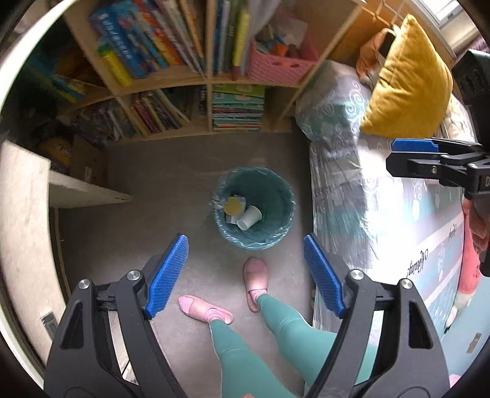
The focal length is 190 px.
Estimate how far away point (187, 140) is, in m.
0.798
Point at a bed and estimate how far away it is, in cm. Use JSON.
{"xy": [382, 199], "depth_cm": 42.5}
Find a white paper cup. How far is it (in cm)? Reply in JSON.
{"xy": [250, 216], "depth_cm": 72.2}
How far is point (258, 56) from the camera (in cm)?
36.4
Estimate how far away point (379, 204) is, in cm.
42.5
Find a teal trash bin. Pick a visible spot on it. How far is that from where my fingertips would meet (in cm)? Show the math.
Where the fingertips would meet: pixel (246, 240), depth ≈ 13.1 cm
Teal trash bin: pixel (269, 235), depth ≈ 56.0 cm
Forward = object depth - fingertip depth = 56.0 - 13.1 = 42.9 cm
Right of the fingertips ≈ 7.1 cm
Down from the fingertips ≈ 9.9 cm
Distance = sqrt(forward^2 + right^2 + down^2) = sqrt(42.9^2 + 7.1^2 + 9.9^2) = 44.6 cm
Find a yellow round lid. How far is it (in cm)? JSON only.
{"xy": [233, 205], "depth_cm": 72.3}
